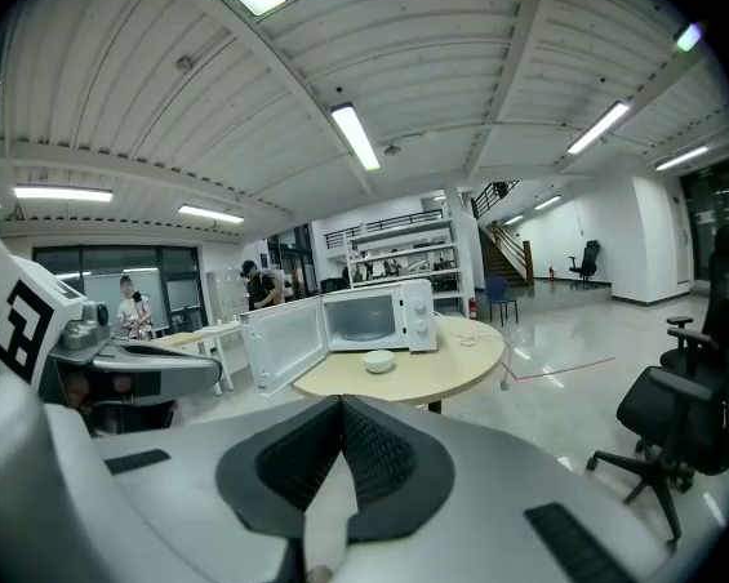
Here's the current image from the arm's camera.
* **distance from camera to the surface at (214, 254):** 4.15 meters.
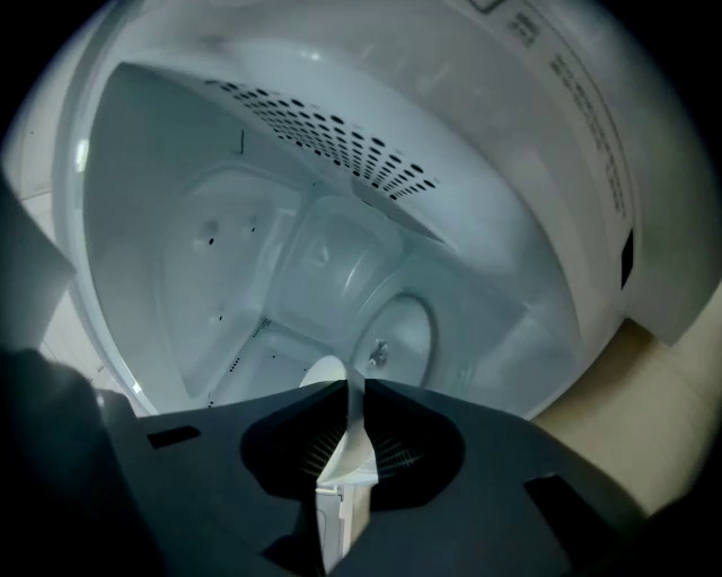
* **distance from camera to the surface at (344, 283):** 0.32 meters.
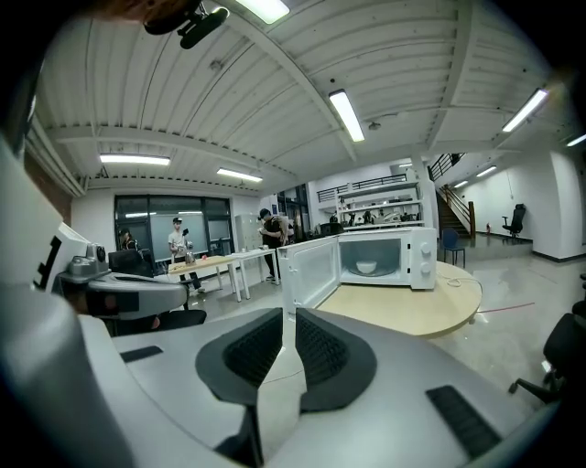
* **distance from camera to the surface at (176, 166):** 2.49 meters.
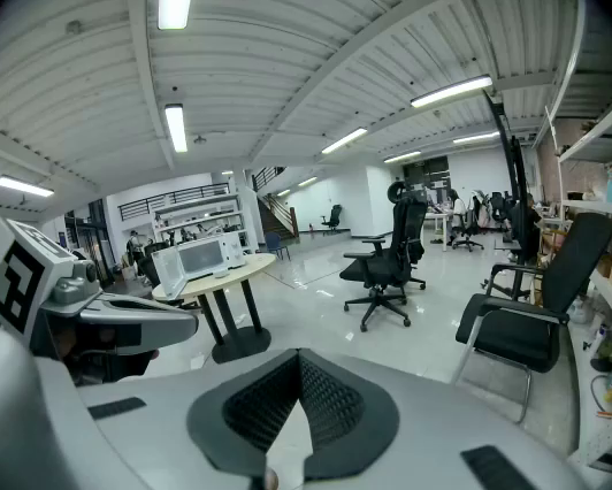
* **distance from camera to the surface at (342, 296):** 2.12 meters.
